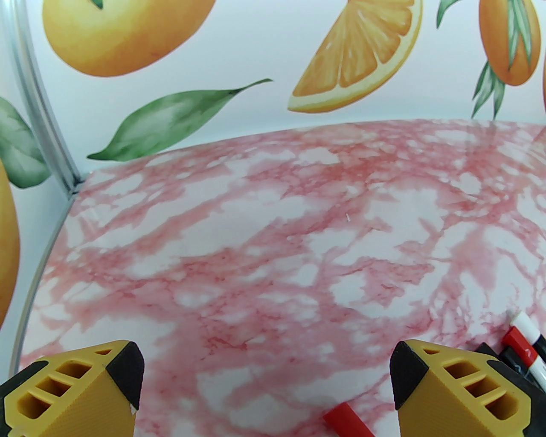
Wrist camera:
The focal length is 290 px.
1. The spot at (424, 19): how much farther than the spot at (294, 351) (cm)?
13.2
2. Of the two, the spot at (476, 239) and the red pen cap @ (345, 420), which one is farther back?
spot at (476, 239)
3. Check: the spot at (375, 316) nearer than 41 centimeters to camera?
Yep
